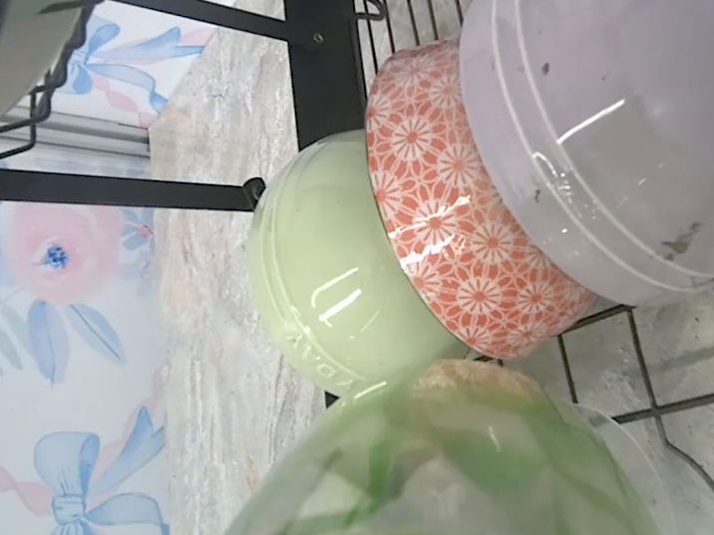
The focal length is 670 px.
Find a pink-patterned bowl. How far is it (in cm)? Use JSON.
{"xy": [490, 283], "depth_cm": 20.6}
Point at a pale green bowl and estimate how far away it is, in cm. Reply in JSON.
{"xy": [350, 321], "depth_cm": 25.3}
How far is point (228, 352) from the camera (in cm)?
57.7
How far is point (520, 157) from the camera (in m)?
0.172
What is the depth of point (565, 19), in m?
0.163
